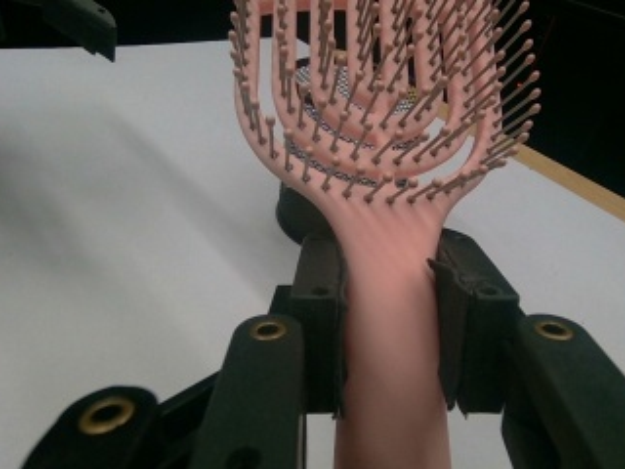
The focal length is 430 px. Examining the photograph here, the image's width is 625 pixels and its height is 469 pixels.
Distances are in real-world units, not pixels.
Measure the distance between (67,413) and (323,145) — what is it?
6.4 cm

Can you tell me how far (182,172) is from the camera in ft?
1.059

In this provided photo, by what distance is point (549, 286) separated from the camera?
279 mm

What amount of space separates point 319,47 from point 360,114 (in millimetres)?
17

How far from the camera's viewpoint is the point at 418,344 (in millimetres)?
85

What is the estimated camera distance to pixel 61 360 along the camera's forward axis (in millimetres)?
198

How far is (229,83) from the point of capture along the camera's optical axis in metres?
0.460

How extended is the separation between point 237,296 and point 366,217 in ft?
0.530

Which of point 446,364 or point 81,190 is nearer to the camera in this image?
point 446,364

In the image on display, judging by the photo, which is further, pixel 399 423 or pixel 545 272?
pixel 545 272

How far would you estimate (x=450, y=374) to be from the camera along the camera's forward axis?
3.12 inches

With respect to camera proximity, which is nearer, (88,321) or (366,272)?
(366,272)

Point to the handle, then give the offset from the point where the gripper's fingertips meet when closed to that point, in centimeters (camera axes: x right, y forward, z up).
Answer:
(389, 323), offset (-0.3, -2.5, -1.2)

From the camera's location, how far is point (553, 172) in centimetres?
44.8

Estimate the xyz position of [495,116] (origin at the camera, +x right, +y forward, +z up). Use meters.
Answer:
(0.042, 0.093, 0.027)

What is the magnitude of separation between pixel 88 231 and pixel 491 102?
0.797 ft

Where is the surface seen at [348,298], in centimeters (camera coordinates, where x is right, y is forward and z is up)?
(0.8, 9.0, -1.3)

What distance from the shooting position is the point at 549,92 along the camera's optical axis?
160.4cm
